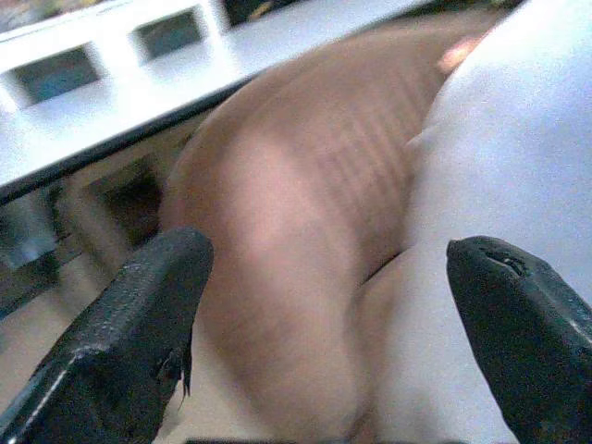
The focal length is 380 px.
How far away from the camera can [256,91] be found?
0.593 meters

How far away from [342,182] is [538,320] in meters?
0.528

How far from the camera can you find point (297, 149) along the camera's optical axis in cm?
56.1

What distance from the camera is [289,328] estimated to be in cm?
38.7

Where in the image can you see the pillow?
(500, 149)

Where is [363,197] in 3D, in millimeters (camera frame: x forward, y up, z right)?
(605, 39, 102)

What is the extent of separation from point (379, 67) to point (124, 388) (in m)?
0.669

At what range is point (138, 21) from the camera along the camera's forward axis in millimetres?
1066

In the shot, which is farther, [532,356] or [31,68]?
[31,68]

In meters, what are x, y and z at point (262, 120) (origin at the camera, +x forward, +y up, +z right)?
(0.556, 0.149, -0.055)

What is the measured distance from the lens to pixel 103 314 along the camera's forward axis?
0.062 m

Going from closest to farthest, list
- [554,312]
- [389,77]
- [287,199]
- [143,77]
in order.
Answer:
[554,312] < [287,199] < [389,77] < [143,77]

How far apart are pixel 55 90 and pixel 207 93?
65.7 cm

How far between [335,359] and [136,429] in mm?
379

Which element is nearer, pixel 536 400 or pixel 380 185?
pixel 536 400

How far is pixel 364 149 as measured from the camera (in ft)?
1.998

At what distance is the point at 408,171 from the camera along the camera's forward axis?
64.0 cm

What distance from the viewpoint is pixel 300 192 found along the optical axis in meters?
0.537
